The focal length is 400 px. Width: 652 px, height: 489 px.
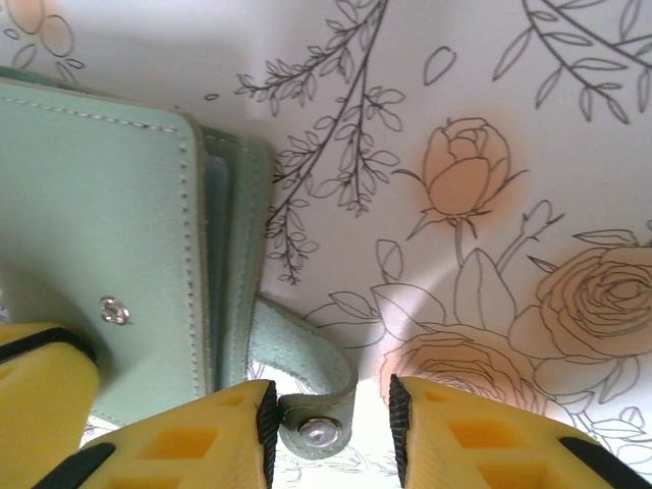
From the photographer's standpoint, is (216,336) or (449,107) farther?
(216,336)

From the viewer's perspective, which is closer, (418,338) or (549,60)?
(549,60)

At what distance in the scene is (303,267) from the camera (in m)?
0.098

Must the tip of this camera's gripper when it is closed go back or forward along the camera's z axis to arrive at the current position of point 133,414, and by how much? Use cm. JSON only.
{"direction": "forward", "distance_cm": 2.4}

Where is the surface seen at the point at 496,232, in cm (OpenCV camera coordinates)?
(3.4, -0.2, 8.0)

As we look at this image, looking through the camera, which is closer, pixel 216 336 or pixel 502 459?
pixel 502 459

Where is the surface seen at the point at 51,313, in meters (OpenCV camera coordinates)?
(-0.079, 0.020, 0.112)

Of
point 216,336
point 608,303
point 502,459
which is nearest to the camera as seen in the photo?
point 502,459

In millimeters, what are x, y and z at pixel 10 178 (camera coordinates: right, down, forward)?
(-75, -15, 92)

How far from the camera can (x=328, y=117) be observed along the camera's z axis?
0.081 meters

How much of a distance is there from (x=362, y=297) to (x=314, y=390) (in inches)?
1.23

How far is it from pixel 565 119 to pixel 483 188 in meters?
0.018

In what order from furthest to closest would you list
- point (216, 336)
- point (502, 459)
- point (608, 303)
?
1. point (216, 336)
2. point (608, 303)
3. point (502, 459)

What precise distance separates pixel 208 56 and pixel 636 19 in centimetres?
7.6

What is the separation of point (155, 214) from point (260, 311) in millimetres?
38

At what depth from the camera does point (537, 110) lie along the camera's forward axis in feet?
0.226

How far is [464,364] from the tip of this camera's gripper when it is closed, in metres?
0.032

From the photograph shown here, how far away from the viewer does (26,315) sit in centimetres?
11.8

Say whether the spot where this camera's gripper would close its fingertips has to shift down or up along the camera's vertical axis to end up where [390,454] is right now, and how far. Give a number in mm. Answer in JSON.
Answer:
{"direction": "down", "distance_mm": 26}

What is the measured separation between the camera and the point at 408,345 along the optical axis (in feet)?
0.320

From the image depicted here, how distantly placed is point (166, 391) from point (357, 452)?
2.31 inches

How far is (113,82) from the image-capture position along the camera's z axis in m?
0.094

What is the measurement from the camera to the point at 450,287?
0.288ft

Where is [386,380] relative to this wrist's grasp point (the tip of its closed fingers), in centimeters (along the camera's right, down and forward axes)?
(1.4, 0.0, 1.1)

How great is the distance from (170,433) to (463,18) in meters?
0.087

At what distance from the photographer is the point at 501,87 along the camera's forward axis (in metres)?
0.069

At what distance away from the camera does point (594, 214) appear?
7.3cm
